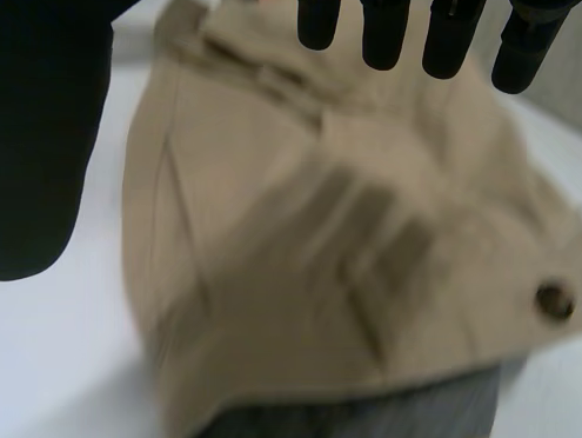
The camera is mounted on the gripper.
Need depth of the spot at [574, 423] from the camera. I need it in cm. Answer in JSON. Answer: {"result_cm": 24.3}
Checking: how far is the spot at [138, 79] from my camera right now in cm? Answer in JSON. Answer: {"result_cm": 41.0}
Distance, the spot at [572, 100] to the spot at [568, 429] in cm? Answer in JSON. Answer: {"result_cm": 59.8}
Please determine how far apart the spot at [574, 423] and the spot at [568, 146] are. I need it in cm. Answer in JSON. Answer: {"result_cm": 48.8}
